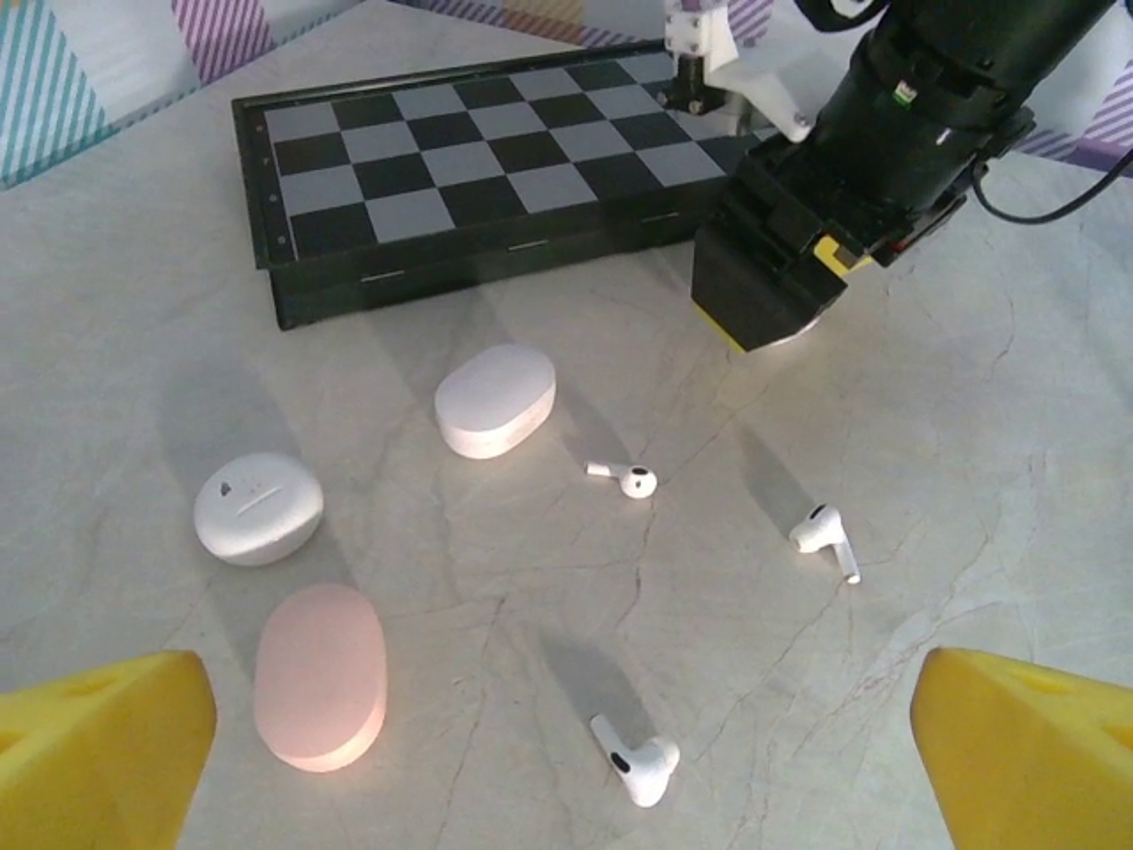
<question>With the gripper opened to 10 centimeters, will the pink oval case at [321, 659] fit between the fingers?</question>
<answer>Yes</answer>
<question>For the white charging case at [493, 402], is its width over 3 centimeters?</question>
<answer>Yes</answer>
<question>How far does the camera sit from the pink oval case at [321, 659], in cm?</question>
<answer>Roughly 22.8 centimeters</answer>
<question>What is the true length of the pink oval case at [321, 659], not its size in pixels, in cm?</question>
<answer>Roughly 6.0 centimeters</answer>
